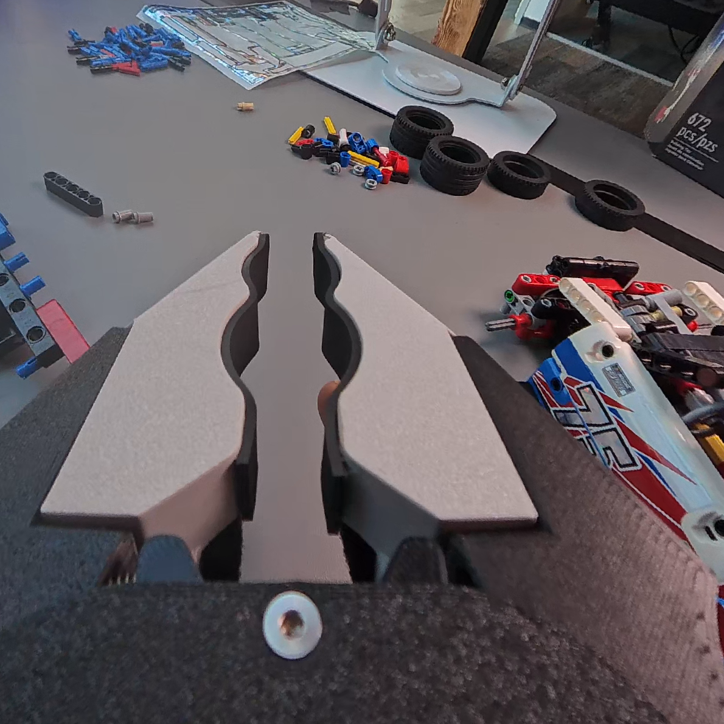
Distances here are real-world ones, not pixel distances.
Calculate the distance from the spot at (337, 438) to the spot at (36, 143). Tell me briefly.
I'd say 29.1 cm.
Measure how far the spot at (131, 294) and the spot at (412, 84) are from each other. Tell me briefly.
Estimated: 33.0 cm.
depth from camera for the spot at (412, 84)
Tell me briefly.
The spot at (412, 84) sits about 41.0 cm away.
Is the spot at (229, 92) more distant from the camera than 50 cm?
No.
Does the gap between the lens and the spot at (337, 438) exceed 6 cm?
Yes.
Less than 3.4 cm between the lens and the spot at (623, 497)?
No.
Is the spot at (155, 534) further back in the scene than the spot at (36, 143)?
No.
